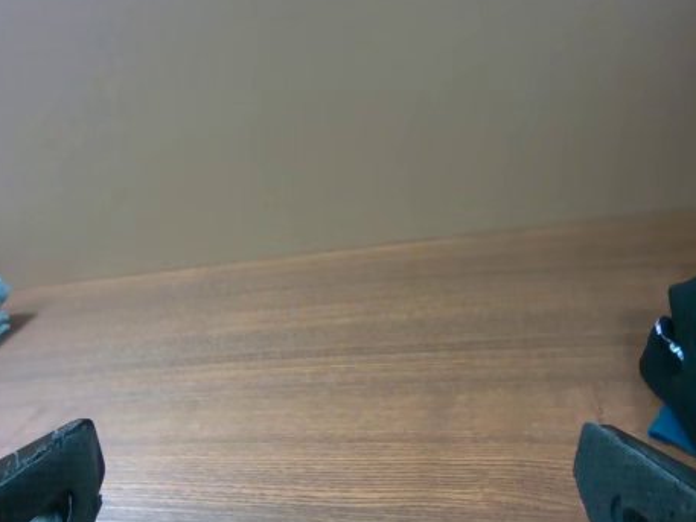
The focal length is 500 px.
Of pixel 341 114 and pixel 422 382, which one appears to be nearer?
pixel 422 382

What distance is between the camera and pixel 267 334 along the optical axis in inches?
19.54

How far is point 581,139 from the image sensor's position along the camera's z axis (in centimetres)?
53.7

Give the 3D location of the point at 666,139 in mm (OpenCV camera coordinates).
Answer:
(340, -130, 523)

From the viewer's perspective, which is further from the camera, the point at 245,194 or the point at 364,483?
the point at 245,194

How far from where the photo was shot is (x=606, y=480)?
0.085m

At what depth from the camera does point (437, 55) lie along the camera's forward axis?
1.705 feet

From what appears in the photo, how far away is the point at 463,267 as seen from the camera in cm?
53.5

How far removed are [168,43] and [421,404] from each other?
18.74 inches

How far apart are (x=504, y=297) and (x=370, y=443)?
205 millimetres

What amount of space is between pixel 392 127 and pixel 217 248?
0.962ft

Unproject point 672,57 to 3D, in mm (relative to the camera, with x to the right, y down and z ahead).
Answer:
(321, -202, 485)

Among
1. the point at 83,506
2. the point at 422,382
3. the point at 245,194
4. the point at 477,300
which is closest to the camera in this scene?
the point at 83,506

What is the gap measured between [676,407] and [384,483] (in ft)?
0.592

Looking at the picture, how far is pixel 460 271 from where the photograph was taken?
0.529m

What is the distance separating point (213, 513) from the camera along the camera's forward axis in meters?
0.313

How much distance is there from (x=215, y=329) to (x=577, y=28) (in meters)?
0.480

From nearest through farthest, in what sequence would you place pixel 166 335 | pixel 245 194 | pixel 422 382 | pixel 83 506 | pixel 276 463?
1. pixel 83 506
2. pixel 276 463
3. pixel 422 382
4. pixel 166 335
5. pixel 245 194

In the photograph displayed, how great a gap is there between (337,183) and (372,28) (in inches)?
7.05

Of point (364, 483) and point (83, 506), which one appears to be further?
point (364, 483)

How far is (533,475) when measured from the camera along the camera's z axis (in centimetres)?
28.9

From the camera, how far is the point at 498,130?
54.7 centimetres

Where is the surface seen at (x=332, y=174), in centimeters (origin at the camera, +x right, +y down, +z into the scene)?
(-1.8, -10.5, 60.3)
